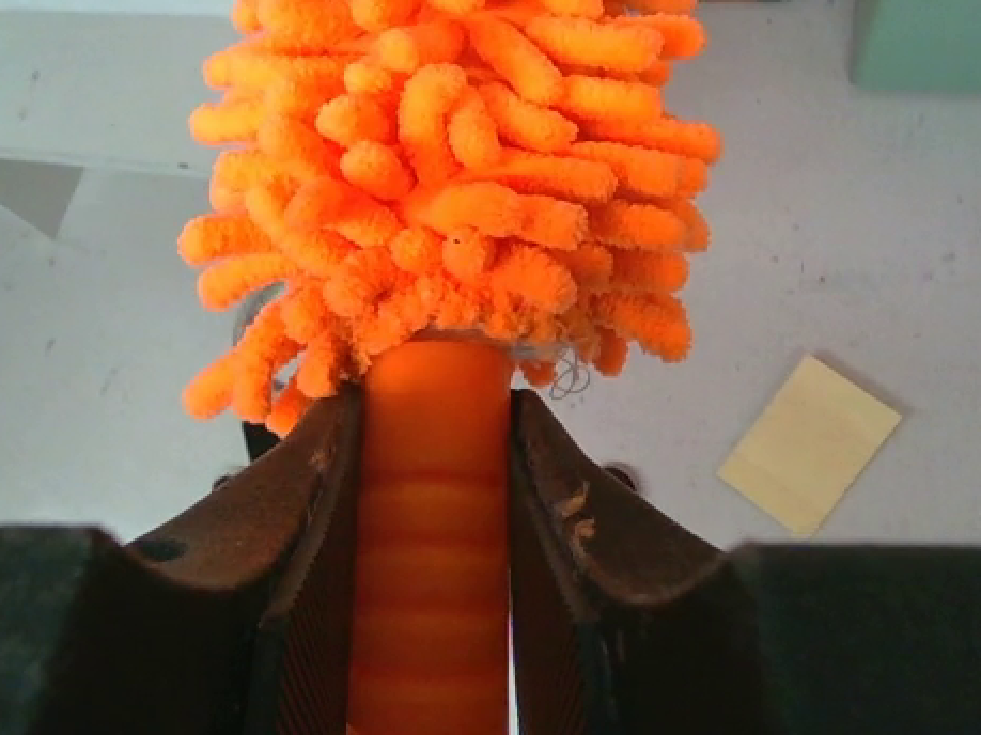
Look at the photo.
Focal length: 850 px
(1) Please, the length of the yellow sticky note (m)?
Solution: 0.078
(2) What's the distance to the yellow sticky note from the camera position (m)?
Solution: 0.409
